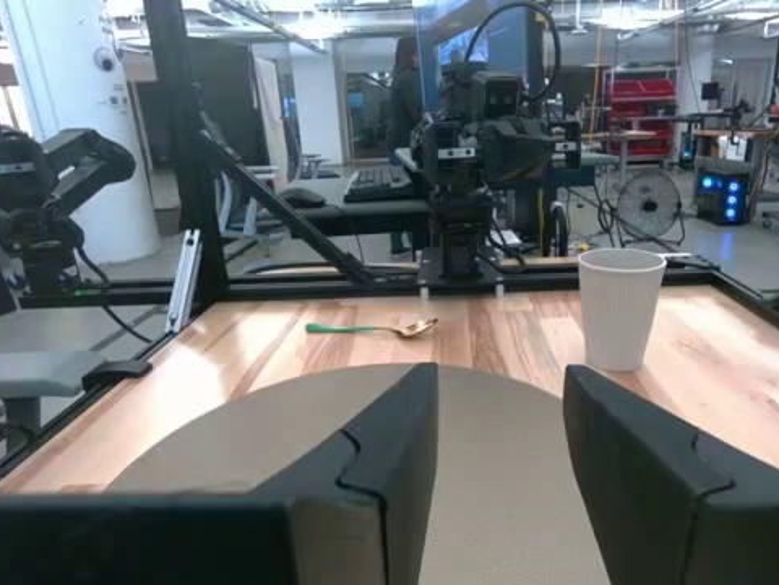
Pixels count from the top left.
### How long is the white cup from one end to the other?
12.2 centimeters

### how wide is the white cup, more than 9 centimeters? (Y/N)
N

### Please give distance of the spoon near [406, 332] from the white cup near [619, 273].
26.6 centimeters

